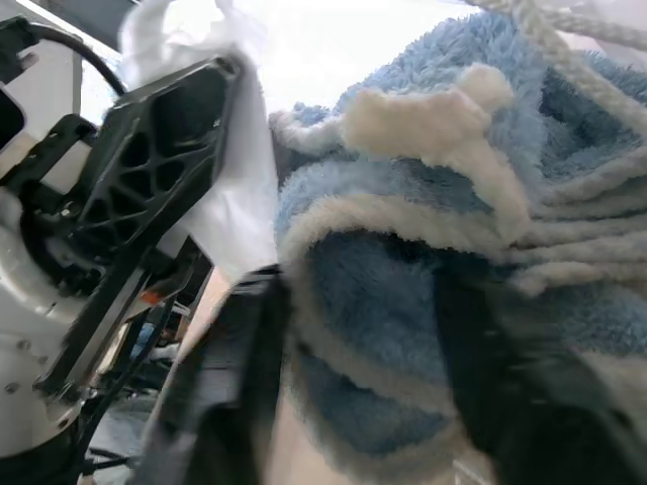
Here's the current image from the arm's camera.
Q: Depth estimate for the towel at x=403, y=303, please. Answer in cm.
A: 9.1
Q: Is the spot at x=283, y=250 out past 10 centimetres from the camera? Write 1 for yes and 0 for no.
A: 0
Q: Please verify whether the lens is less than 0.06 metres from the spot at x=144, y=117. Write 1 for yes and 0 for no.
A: 0
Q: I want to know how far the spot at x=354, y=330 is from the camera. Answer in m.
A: 0.092
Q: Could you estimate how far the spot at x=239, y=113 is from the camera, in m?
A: 0.101
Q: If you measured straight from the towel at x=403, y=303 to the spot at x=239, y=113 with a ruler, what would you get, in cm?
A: 6.2
